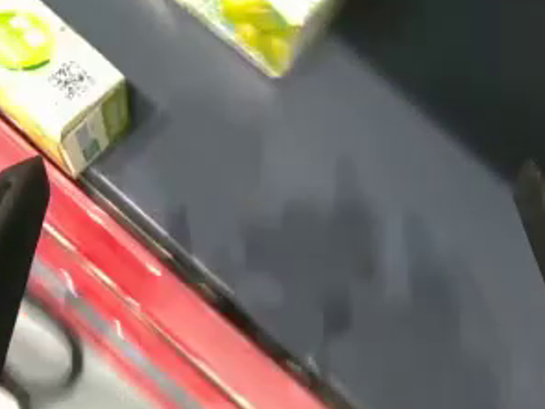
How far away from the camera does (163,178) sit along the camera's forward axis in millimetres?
278

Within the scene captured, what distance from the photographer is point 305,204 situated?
290 mm

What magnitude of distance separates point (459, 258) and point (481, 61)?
0.113 m

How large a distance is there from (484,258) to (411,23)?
13.2 cm

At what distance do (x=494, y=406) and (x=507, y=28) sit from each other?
0.670 ft

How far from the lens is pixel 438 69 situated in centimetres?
33.3

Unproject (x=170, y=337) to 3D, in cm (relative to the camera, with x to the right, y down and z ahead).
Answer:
(-4.5, 5.9, 26.8)

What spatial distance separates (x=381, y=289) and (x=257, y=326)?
2.42 inches

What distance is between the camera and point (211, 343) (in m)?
0.267

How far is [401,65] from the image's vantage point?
328 millimetres

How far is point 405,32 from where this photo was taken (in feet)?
1.099

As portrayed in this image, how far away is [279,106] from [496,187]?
0.389ft

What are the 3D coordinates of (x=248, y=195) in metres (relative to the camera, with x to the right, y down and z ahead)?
(-0.012, -0.004, 0.285)

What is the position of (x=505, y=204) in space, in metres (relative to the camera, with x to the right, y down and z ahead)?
(0.118, 0.000, 0.319)

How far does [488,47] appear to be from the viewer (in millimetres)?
345

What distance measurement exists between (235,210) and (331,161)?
0.181ft

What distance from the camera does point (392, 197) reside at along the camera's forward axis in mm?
303

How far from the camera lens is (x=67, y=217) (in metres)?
0.273
